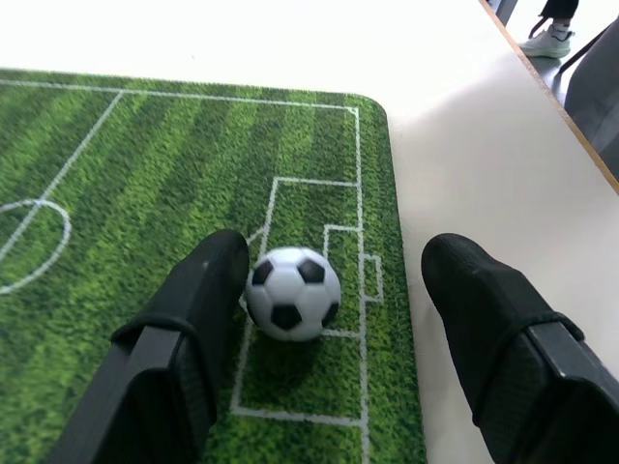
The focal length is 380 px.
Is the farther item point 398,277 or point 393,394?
point 398,277

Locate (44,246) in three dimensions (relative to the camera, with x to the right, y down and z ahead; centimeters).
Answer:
(-8.2, 0.4, 11.7)

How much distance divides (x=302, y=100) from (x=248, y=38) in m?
0.084

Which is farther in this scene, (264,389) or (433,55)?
(433,55)

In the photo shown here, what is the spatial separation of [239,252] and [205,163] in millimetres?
61

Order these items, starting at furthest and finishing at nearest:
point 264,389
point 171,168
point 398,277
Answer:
point 171,168 > point 398,277 > point 264,389

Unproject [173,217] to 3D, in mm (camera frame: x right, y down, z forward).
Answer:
(-46, -6, 129)

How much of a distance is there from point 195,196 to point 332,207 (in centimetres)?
4.8

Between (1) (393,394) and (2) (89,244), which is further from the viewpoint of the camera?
(2) (89,244)

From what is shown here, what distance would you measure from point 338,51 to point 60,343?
19.7 cm

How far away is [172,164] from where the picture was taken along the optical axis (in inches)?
5.74

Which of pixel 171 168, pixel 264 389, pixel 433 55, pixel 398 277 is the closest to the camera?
pixel 264 389

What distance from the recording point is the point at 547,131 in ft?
0.562

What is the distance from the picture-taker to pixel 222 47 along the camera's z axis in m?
0.220

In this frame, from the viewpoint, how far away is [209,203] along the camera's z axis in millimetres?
133

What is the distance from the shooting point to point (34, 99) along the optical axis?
173mm

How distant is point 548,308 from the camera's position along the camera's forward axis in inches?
2.61

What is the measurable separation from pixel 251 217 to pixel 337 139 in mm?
55

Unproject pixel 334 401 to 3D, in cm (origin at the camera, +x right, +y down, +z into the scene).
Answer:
(0.6, 4.0, 9.0)

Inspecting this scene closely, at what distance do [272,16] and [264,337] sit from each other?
230 millimetres

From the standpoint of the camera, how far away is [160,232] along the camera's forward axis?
0.124 meters

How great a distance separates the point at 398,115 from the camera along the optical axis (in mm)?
176

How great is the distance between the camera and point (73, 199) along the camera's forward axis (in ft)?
0.430
